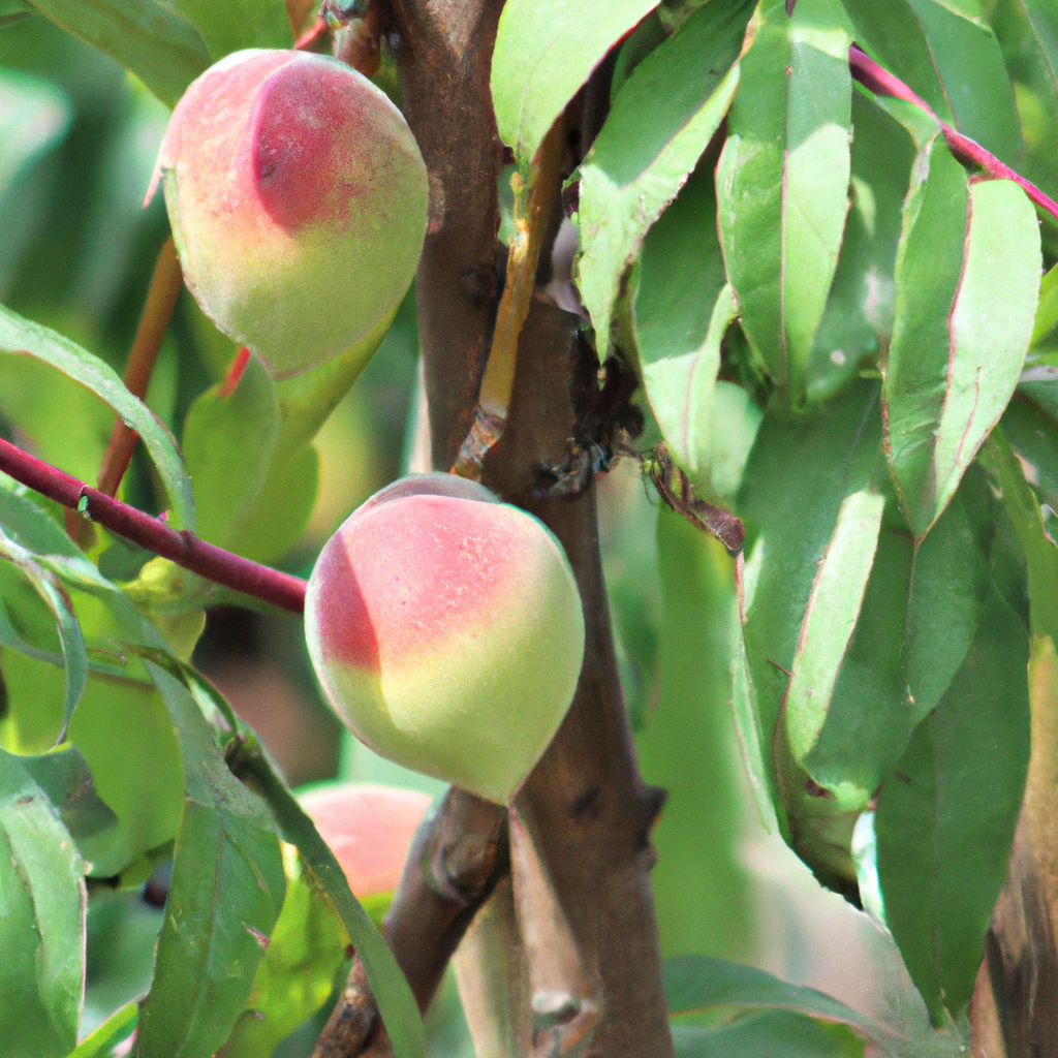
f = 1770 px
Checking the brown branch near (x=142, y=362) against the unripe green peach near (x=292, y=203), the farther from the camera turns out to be the brown branch.
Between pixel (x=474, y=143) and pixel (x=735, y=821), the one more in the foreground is pixel (x=474, y=143).
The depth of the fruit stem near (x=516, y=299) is 32.1 cm.
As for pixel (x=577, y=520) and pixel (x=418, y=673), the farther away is pixel (x=577, y=520).
